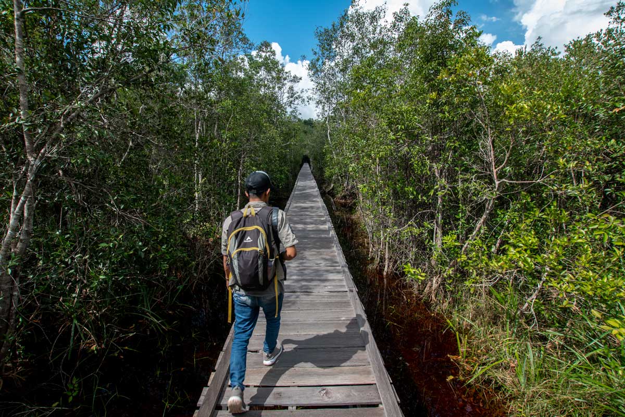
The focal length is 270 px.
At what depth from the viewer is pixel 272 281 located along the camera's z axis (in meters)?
2.13

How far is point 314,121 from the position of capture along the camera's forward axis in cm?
2166

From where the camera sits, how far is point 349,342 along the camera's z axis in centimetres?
313

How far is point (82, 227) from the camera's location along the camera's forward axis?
2900 millimetres

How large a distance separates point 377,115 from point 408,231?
2804 millimetres

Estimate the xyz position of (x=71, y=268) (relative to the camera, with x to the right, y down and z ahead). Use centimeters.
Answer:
(-266, 66, 293)

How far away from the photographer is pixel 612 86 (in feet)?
12.1

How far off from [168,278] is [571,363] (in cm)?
583

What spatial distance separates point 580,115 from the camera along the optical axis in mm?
3789

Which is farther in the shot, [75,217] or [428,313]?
[428,313]

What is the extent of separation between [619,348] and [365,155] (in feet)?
15.5

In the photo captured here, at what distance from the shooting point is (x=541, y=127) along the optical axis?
3621 mm

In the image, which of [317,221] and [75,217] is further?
[317,221]

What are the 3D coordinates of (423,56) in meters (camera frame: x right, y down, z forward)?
(1.96, -2.68, 4.70)

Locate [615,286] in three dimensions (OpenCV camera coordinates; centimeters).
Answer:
(257, 66, 226)

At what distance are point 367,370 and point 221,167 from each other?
5.90 meters

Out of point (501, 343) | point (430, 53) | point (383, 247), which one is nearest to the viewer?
point (501, 343)

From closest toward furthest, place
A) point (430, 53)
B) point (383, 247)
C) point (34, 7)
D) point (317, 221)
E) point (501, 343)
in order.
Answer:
point (34, 7) < point (501, 343) < point (430, 53) < point (383, 247) < point (317, 221)

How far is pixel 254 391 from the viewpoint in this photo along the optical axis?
2416 millimetres

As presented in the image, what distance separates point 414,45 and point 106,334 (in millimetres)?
7429

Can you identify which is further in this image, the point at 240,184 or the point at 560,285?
the point at 240,184

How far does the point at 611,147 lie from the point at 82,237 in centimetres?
617

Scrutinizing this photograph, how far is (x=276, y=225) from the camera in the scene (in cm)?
204
